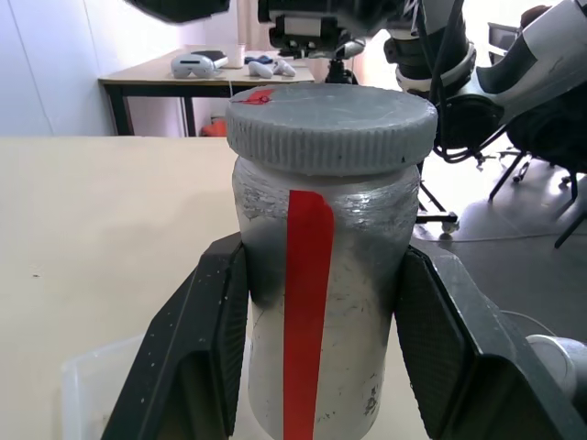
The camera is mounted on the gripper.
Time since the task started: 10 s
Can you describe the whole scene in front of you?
My gripper's two dark fingers are holding a capped, silvery-grey container with a red stripe down its front, above a pale tabletop. Behind it, a robot arm is visible on the right, and another table with some white and grey devices on it stands near a pale wall. The floor on the right is dark, with chair legs visible.

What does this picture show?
It shows a gripper holding a grey-lidded container with a red stripe over a pale table in a room with a robot arm.

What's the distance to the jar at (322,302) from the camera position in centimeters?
I'd estimate 7.8 cm.

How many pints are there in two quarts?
Four pints

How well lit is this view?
It is brightly lit, with strong light washing out part of the background.

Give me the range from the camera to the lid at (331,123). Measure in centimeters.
The lid at (331,123) sits about 6.6 cm away.

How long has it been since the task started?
10 seconds

